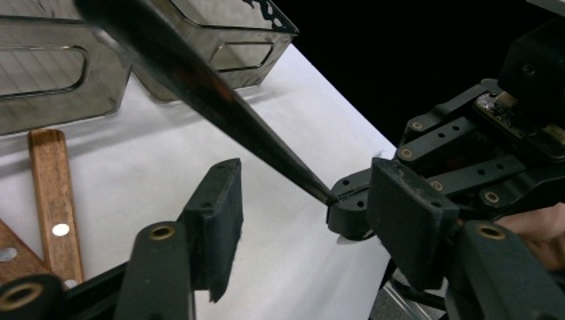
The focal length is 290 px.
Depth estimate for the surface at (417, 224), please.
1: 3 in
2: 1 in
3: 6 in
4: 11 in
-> 1
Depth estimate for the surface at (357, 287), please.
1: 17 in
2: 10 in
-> 2
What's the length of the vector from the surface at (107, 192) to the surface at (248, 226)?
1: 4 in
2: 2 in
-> 1
